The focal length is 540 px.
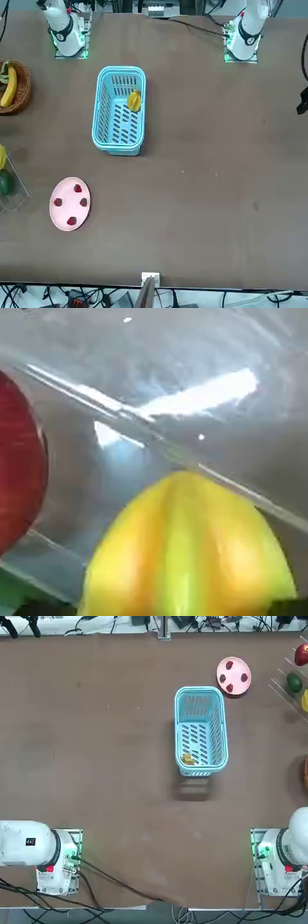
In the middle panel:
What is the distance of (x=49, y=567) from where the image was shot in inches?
12.58

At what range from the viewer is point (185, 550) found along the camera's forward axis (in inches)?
6.27

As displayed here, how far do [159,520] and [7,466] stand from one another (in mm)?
49

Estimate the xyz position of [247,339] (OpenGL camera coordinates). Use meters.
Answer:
(0.052, 0.068, -0.295)

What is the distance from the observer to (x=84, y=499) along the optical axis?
0.315m

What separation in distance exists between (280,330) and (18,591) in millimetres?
189

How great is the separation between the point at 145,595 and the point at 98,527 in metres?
0.155

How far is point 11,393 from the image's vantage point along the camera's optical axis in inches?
6.99

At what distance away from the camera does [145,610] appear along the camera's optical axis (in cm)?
16.2

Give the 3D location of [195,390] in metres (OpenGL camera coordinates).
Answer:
(0.024, 0.040, -0.302)

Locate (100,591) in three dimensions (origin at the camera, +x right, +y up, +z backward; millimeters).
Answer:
(-16, -40, -170)

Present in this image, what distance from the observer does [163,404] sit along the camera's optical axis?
1.000 feet

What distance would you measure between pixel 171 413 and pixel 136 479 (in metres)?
0.043

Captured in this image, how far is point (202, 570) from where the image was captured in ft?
0.515

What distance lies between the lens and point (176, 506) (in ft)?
0.552

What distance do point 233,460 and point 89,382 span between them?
0.304 feet

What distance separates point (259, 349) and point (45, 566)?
17.4cm

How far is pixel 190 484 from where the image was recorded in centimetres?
17.3
